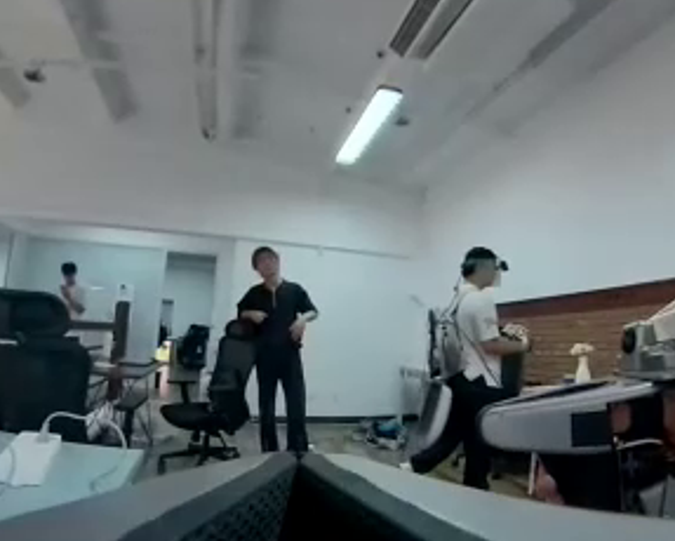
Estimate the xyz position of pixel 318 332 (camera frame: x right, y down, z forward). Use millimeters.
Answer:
(-221, 757, 4251)

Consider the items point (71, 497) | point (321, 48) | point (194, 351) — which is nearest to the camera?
point (71, 497)

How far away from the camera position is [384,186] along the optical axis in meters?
4.844

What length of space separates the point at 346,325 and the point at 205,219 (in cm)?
216.6

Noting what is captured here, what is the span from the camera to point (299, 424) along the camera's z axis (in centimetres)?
260.0

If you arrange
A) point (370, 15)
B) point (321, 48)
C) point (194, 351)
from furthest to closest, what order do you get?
point (194, 351), point (321, 48), point (370, 15)

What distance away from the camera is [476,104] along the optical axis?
3.173 meters

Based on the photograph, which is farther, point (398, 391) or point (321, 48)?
point (398, 391)

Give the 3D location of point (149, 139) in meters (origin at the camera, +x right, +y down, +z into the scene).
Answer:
(-2.345, -1.682, 3.959)

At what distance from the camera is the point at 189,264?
5313 millimetres

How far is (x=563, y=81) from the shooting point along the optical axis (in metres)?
2.617

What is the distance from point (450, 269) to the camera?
427.3 centimetres

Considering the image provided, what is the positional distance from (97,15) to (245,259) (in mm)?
3049

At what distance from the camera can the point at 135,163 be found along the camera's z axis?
387.3 cm

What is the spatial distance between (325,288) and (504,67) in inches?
118.14

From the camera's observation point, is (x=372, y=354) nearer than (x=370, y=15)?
No

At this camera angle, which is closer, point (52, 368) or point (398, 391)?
point (52, 368)

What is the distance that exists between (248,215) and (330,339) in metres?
1.835

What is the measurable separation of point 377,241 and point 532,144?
2.199m

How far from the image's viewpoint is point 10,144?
10.994ft

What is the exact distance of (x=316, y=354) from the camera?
4189mm

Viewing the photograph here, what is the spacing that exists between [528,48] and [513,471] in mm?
3119

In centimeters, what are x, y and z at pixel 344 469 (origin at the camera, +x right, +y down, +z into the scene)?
(0.3, 5.8, 9.5)
